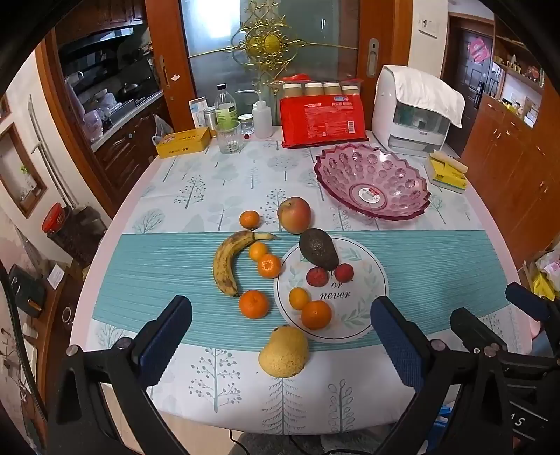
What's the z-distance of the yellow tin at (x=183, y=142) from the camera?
Roughly 62.2 centimeters

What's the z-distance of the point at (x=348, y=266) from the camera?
Roughly 34.3 centimeters

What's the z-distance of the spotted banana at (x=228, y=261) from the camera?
Roughly 36.2 centimeters

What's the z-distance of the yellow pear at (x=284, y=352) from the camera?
Roughly 23.4 centimeters

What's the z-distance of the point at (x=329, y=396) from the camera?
Roughly 24.4 centimeters

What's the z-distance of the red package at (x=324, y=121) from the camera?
Roughly 56.9 centimeters

